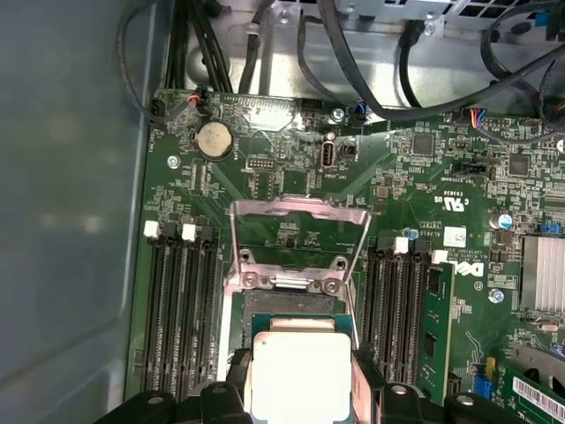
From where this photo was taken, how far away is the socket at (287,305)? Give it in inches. 7.9
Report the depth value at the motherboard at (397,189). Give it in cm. 20.6
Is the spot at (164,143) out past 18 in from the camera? no
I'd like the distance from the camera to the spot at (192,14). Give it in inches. 8.6
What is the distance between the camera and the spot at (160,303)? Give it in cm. 20.1
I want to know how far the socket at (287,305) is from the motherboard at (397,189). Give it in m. 0.093
